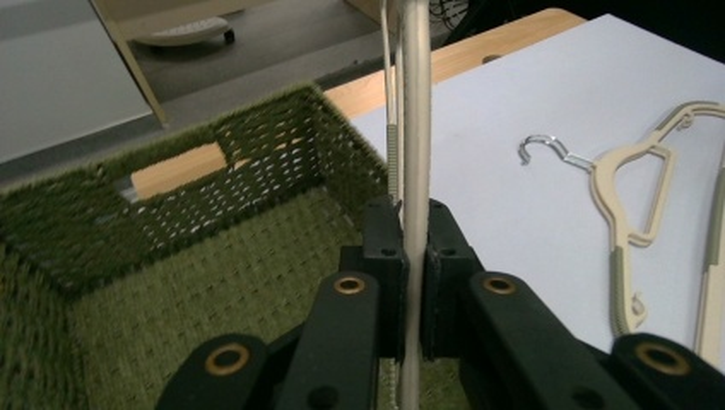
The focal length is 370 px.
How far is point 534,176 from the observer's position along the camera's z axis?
0.405 metres

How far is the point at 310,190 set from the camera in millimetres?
385

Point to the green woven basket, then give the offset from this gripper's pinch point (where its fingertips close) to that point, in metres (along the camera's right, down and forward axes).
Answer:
(195, 281), offset (-0.155, 0.061, 0.210)

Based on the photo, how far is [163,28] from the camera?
3.959ft

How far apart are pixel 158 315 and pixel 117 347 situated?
0.117 feet

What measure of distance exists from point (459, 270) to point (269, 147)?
0.915ft

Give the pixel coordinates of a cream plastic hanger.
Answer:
[416,103]

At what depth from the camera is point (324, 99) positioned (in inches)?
11.72

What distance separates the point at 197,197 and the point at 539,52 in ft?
1.765

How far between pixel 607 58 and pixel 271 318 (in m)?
0.605

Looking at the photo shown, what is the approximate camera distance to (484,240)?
35.3 cm

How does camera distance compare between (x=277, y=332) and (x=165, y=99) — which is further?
(x=165, y=99)

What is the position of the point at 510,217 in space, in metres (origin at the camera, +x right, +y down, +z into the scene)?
(0.150, 0.014, 0.370)

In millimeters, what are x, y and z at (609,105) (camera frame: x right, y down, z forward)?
(329, -131, 485)

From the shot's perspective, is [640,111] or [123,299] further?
[640,111]

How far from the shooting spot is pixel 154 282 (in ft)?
1.056

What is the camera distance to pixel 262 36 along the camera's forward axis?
5.818 ft

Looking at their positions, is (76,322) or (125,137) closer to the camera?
(76,322)

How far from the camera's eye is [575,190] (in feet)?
1.288
